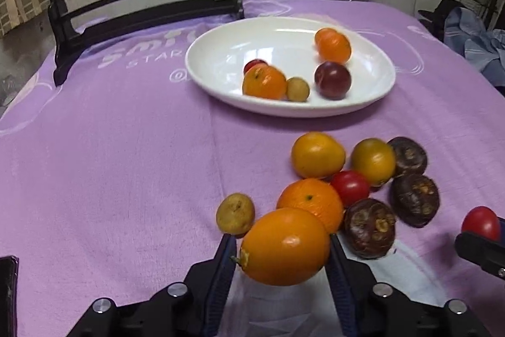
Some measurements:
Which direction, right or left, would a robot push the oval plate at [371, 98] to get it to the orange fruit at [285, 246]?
left
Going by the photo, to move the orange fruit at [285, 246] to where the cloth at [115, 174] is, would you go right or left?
left
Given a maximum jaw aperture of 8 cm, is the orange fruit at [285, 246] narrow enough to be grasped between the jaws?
yes
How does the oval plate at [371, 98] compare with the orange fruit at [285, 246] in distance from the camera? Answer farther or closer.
farther
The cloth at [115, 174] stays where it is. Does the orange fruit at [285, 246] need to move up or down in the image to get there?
up
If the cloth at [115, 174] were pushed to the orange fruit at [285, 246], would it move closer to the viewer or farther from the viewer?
closer
